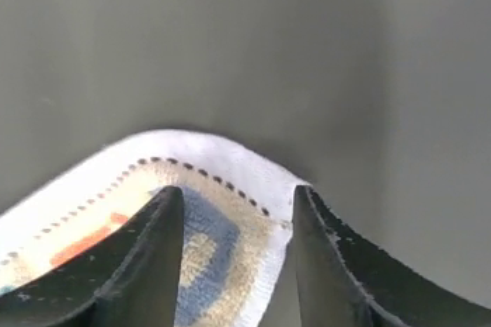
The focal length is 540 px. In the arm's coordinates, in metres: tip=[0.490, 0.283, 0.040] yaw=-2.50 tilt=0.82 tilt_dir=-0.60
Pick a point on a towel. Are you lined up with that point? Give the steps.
Towel: pixel (237, 194)
Going straight down, the gripper lands at: (259, 196)
Offset right in the image ≈ -0.006 m
Offset up in the image ≈ 0.001 m
Image right, in the arm's axes = (cos(yaw), sin(yaw)) = (cos(-2.50), sin(-2.50)) = (-0.801, -0.598)
Image up, in the arm's axes = (-sin(yaw), cos(yaw)) = (0.598, -0.801)
Move = offset right × image right + offset up × image up = -0.006 × (-0.801, -0.598) + 0.001 × (0.598, -0.801) = (0.005, 0.003) m
New position = tip + move = (0.490, 0.283) + (0.005, 0.003) = (0.495, 0.286) m
Length of the move = √(0.005² + 0.003²) = 0.006 m
Lined up (within 0.02 m)? 0.006 < 0.02, so yes
